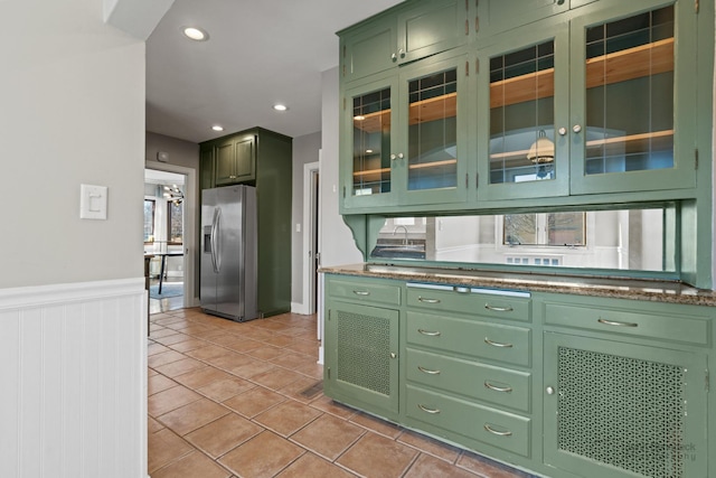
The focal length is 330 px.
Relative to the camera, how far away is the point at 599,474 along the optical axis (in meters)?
1.42

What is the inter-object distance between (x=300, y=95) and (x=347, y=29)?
50.2 inches

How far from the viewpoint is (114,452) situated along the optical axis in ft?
4.43

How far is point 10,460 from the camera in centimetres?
110

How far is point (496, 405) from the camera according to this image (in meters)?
1.64

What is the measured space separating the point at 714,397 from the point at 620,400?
284mm

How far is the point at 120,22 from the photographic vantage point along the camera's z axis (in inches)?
51.6

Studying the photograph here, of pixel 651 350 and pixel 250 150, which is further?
pixel 250 150

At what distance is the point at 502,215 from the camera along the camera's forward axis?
7.03 feet

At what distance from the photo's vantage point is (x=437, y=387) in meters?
1.82

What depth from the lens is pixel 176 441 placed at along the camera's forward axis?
187 cm

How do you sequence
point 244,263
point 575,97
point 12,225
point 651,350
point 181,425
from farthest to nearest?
point 244,263 → point 181,425 → point 575,97 → point 651,350 → point 12,225

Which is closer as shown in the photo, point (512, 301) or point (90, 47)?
point (90, 47)

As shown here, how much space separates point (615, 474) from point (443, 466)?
72cm

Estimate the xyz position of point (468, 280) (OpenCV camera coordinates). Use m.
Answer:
(0.57, 0.21, 1.72)

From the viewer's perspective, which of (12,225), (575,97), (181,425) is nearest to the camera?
(12,225)

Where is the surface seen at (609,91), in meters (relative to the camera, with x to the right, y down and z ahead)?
(1.23, -0.72, 1.63)

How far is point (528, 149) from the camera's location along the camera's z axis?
1812mm

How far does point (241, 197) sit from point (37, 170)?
3396 millimetres

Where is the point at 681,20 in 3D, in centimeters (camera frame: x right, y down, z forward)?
(139, -94, 144)

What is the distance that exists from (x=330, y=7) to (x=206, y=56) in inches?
49.7

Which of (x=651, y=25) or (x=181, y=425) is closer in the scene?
(x=651, y=25)

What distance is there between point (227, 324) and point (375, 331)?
10.0ft
